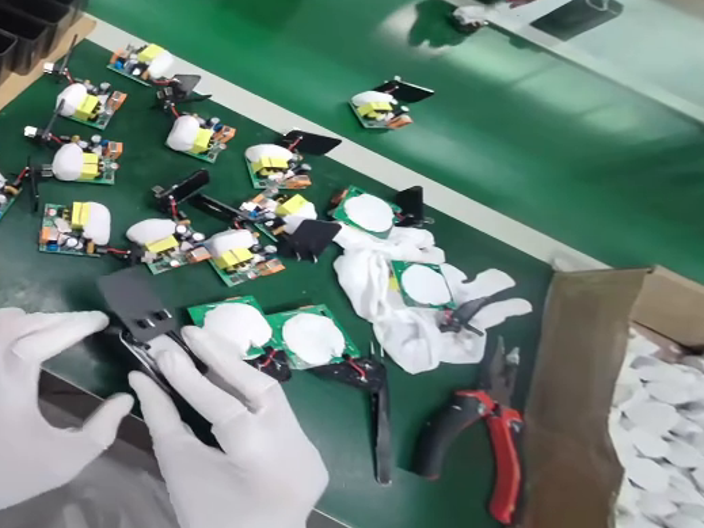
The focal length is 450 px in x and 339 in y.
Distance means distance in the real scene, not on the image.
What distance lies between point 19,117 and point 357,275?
329 mm

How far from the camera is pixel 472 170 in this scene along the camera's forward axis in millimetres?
875

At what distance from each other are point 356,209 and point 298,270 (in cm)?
9.6

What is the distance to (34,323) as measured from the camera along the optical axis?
232 mm

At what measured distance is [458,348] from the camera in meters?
0.503

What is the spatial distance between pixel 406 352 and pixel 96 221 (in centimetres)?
28.1

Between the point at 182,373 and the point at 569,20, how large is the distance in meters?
0.900

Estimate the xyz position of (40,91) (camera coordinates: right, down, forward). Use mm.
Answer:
(-224, -188, 307)

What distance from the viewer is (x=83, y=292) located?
302mm

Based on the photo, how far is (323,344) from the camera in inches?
15.34

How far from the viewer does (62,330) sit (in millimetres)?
241

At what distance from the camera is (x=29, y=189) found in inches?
11.02

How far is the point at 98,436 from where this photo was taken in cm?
26.0

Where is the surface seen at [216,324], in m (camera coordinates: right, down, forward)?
(-0.080, 0.061, 0.341)

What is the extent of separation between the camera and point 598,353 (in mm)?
528

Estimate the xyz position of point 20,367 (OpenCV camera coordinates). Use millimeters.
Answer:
(-153, 82, 212)

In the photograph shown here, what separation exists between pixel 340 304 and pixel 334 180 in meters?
0.153
